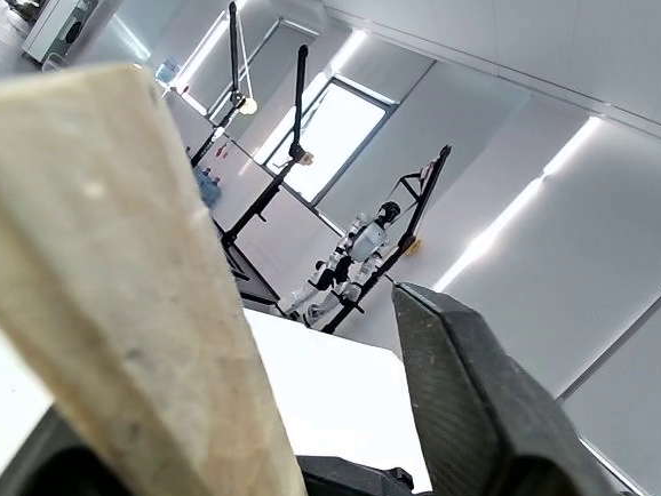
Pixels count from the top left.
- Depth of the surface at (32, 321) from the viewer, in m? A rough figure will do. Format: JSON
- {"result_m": 0.05}
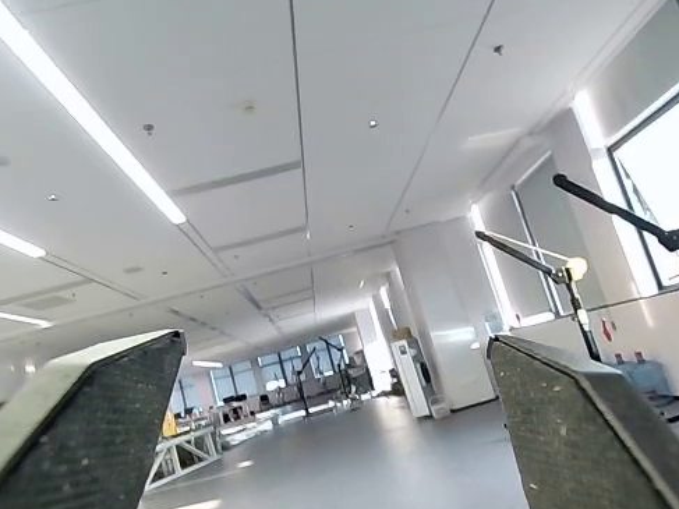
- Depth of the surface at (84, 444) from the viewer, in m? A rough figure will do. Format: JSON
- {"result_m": 0.06}
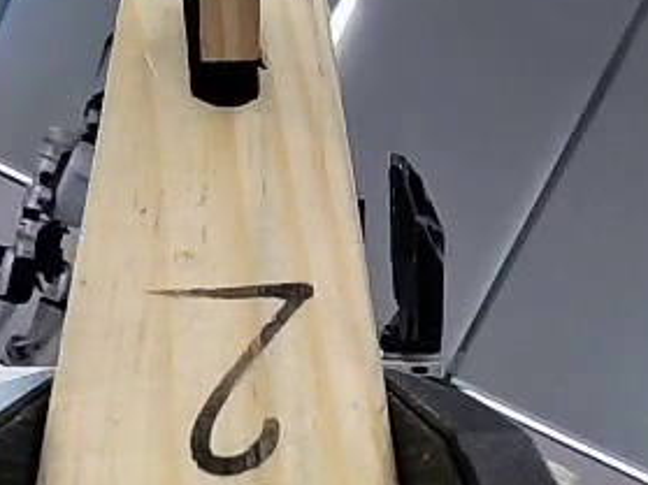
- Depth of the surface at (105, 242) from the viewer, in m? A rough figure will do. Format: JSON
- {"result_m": 0.10}
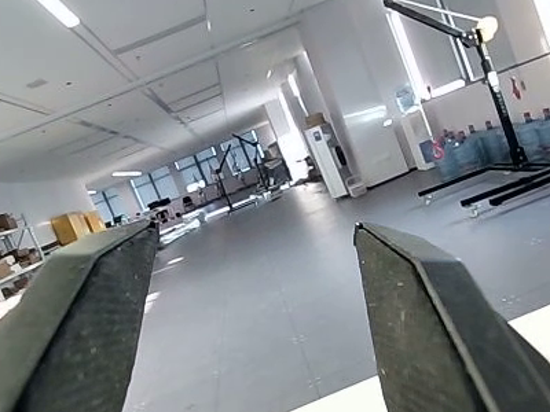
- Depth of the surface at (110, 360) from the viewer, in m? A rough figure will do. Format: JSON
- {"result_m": 0.08}
